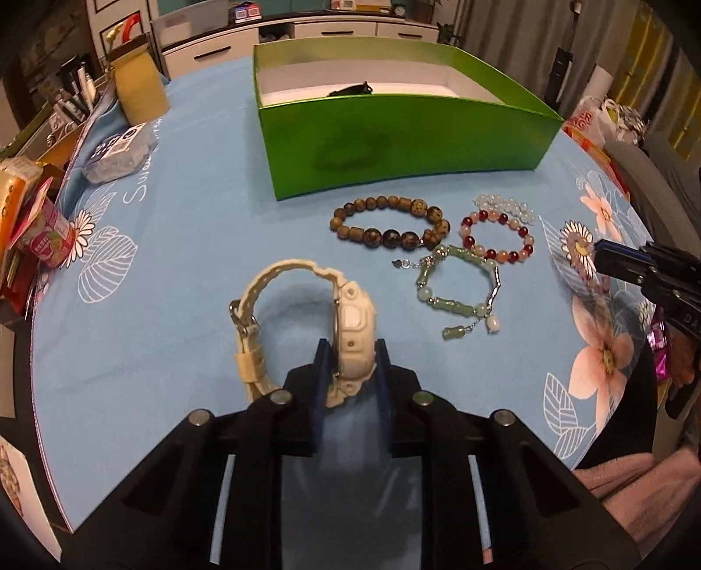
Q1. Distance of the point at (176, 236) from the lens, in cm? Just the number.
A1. 16.2

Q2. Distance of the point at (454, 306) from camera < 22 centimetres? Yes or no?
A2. Yes

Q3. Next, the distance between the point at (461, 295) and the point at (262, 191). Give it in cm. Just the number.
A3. 15.5

